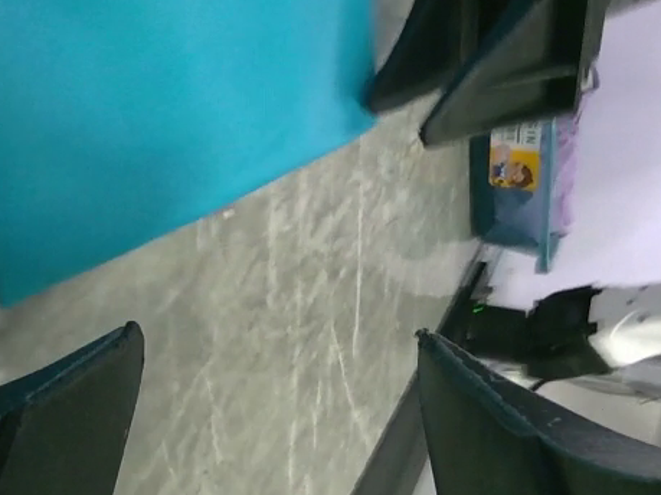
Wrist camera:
1. If the hand keeps moving straight where it points, how far until the fingertips are level with the shirt at [130, 85] in centimetres? Reply in plain English.
8.4 centimeters or so.
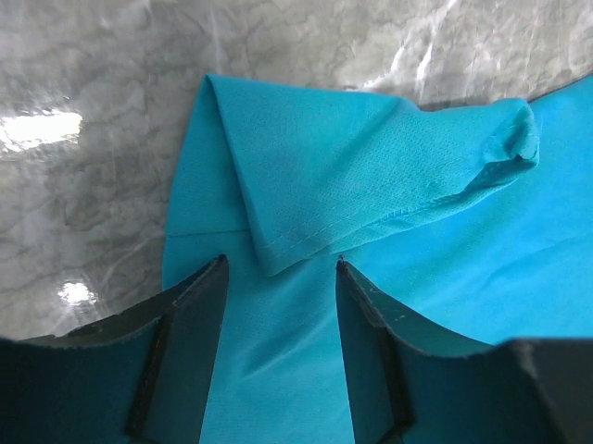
2. If the hand keeps moving straight where it points, how far until the fingertips are level with the folded-over sleeve in centimetres? Reply in plain English.
3.4 centimeters or so.
